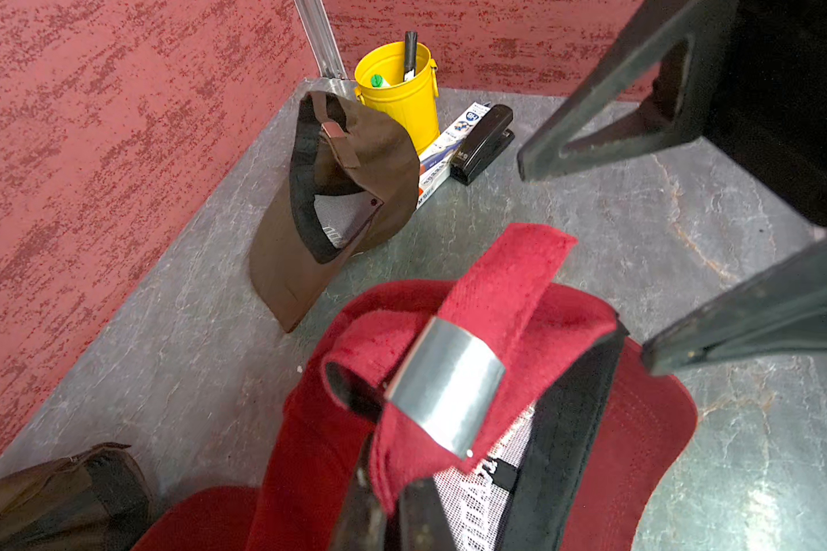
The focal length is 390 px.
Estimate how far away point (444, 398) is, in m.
0.075
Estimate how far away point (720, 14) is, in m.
0.118
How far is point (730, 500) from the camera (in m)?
0.272
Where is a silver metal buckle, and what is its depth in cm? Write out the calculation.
Location: (443, 388)
Edge pixels: (424, 429), (478, 338)
Size in pixels = sqrt((478 - 424)^2 + (429 - 338)^2) = 106 px
Real size ≈ 2.0 cm
Depth = focal length * real size / size in pixels = 390 * 2.0 / 106 = 7.4 cm
